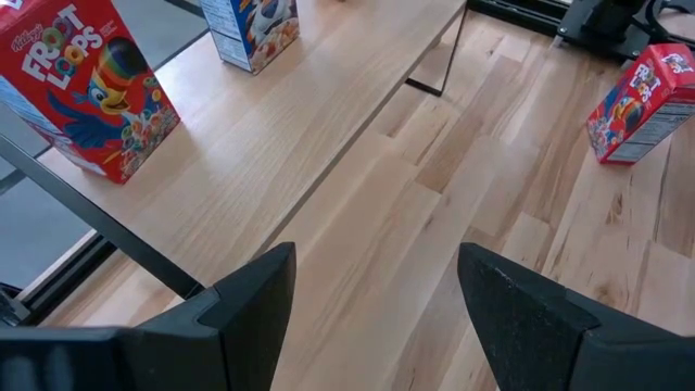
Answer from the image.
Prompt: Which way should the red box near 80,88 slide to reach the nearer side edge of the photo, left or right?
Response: left

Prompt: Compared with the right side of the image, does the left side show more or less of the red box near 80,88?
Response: more

